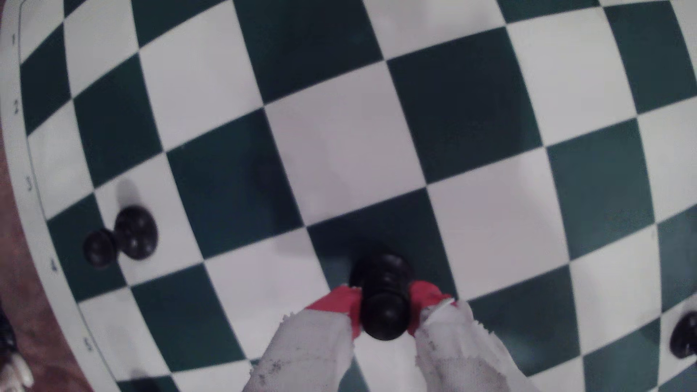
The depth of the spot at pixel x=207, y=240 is 13.6 centimeters.
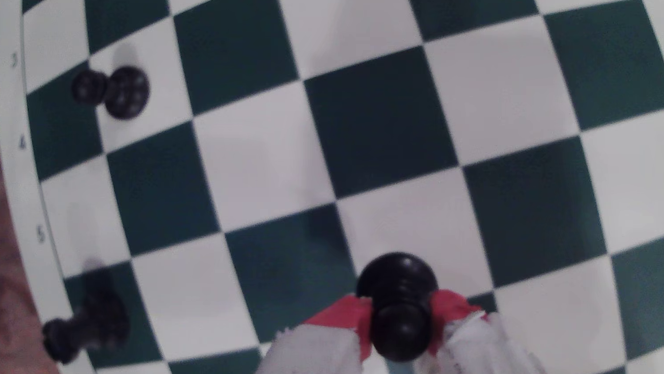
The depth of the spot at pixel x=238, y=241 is 16.6 centimeters.
